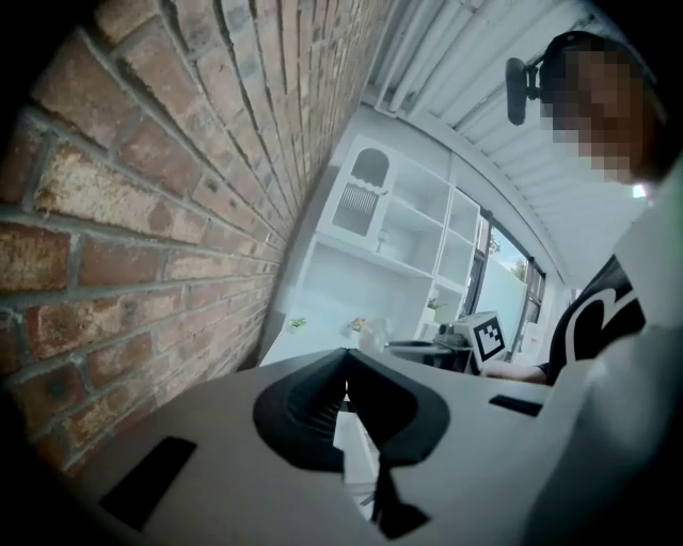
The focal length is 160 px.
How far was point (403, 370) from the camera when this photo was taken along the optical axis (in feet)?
0.25

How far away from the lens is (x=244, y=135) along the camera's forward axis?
0.20 meters

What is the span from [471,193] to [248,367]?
2.77m

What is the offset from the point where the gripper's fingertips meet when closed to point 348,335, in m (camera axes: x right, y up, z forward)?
(0.023, -0.331, 0.841)

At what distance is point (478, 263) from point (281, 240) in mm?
2234

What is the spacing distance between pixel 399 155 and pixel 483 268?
180.2cm

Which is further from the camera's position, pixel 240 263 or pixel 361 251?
pixel 361 251

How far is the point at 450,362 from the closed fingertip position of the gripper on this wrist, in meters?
0.17

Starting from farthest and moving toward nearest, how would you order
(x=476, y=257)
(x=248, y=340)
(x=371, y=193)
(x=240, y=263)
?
(x=476, y=257) → (x=371, y=193) → (x=248, y=340) → (x=240, y=263)

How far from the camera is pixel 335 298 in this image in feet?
3.48

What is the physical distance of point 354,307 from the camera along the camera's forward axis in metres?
1.08

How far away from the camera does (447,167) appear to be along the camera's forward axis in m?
1.29

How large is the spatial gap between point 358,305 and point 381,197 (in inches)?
27.34

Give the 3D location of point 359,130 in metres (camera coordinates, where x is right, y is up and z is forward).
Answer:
(0.136, 1.226, 1.116)

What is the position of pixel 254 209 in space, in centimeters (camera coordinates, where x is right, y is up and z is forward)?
(-22.1, 15.9, 35.7)

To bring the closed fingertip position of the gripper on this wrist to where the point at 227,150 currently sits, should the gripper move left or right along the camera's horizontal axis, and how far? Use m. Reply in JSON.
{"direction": "left", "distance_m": 0.188}

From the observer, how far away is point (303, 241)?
1033 millimetres

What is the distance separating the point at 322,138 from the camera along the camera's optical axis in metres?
0.62

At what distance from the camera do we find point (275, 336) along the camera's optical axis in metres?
0.99

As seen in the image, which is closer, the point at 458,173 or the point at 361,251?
the point at 361,251

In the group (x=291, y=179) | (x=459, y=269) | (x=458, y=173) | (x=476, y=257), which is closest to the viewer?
(x=291, y=179)

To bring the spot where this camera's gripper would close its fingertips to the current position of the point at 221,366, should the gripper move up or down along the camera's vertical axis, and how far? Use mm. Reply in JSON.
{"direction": "down", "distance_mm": 244}

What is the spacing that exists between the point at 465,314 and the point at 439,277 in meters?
1.31

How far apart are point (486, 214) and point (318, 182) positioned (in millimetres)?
2259

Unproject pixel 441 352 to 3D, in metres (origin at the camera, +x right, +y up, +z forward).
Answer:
(0.131, -0.107, 0.184)

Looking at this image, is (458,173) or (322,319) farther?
(458,173)

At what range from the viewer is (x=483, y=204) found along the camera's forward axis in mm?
1660
